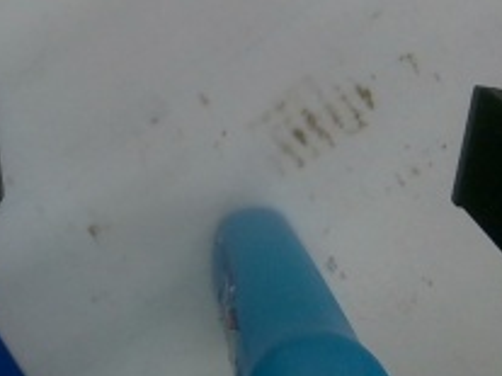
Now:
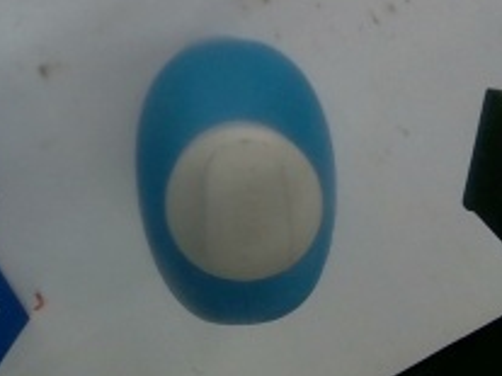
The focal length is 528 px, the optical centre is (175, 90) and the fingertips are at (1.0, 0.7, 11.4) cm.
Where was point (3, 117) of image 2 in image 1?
[54, 275]
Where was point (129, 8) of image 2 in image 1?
[174, 172]
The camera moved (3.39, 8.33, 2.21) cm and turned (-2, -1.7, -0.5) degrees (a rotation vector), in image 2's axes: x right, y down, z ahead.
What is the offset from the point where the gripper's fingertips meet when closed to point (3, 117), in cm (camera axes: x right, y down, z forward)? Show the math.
In image 1: (54, 275)
Lens distortion: small
Corrected for the turn = (54, 275) rotated by (2, 1.7, 0.5) degrees = (70, 252)
Disparity in y = 252 - 117 = 135 px
Pixels from centre = 252 - 90 = 162 px
Depth = (focal length · move down - pixels from centre · move ahead) / disparity = (528 · 8.33 - 162 · 2.21) / 135 = (4398.24 - 358.02) / 135 = 4040.22 / 135 = 29.9 cm
Right of the camera = (x - centre x) · depth / focal length = (3 - 175) · 29.9 / 528 = -9.7 cm
Down from the camera = (y - centre y) · depth / focal length = (117 - 90) · 29.9 / 528 = 1.5 cm
Offset = (right, down, depth) - fingertips = (-9.7, 1.5, 29.9) - (1.0, 0.7, 11.4) = (-10.7, 0.8, 18.5) cm
Would closing now pinch that exact spot? no
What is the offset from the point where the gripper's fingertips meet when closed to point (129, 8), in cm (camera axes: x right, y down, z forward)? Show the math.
In image 1: (174, 172)
Lens distortion: small
Corrected for the turn = (174, 172) rotated by (2, 1.7, 0.5) degrees = (189, 153)
Disparity in y = 153 - 8 = 145 px
Pixels from centre = 153 - 90 = 63 px
Depth = (focal length · move down - pixels from centre · move ahead) / disparity = (528 · 8.33 - 63 · 2.21) / 145 = (4398.24 - 139.23) / 145 = 4259.01 / 145 = 29.4 cm
Right of the camera = (x - centre x) · depth / focal length = (129 - 175) · 29.4 / 528 = -2.6 cm
Down from the camera = (y - centre y) · depth / focal length = (8 - 90) · 29.4 / 528 = -4.6 cm
Offset = (right, down, depth) - fingertips = (-2.6, -4.6, 29.4) - (1.0, 0.7, 11.4) = (-3.6, -5.3, 18.0) cm
Would closing now pinch that exact spot? no
